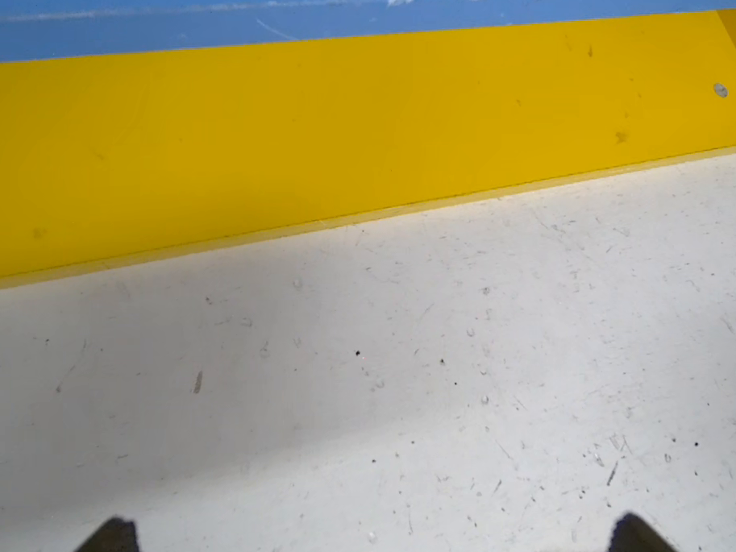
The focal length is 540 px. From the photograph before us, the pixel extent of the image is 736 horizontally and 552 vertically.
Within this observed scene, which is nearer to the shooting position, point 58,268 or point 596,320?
point 58,268

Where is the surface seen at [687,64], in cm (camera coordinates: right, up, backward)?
(19.8, 12.4, -32.8)

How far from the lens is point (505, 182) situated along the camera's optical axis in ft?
0.899

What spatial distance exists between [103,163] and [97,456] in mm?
110

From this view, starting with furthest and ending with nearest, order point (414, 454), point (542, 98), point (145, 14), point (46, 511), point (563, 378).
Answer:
point (542, 98) → point (563, 378) → point (414, 454) → point (46, 511) → point (145, 14)

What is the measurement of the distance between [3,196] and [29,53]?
134 mm

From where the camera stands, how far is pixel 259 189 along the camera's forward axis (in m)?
0.243

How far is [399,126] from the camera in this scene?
26.8cm

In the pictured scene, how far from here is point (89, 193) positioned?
225 mm

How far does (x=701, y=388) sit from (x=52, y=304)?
30.4cm

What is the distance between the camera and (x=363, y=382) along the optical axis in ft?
0.791

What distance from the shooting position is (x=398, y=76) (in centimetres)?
27.6

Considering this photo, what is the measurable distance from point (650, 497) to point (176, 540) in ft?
0.674

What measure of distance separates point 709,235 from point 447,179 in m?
0.163

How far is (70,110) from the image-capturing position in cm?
23.1

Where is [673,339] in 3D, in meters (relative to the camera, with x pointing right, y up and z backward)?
(0.158, -0.029, -0.284)

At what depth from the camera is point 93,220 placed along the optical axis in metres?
0.223

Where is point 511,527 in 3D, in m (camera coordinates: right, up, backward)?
(0.061, -0.098, -0.239)

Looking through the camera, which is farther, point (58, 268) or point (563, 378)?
point (563, 378)

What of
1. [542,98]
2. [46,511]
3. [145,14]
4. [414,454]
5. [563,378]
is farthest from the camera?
[542,98]

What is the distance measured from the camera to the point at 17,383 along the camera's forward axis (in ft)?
0.693

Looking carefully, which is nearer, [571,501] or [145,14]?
[145,14]

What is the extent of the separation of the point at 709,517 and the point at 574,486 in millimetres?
70
